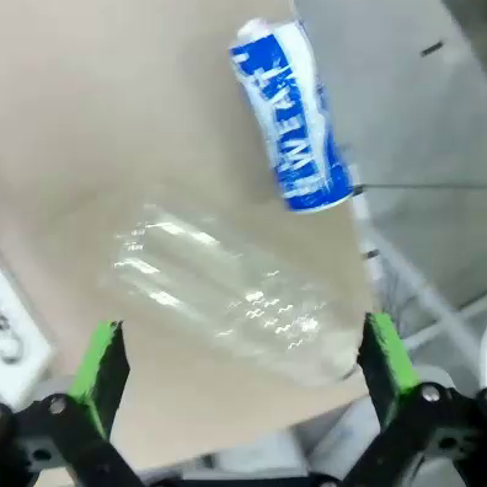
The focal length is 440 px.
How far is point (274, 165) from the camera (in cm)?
31.3
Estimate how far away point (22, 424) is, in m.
0.087
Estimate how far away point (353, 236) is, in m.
0.362
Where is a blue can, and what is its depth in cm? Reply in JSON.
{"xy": [274, 65], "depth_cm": 26.4}
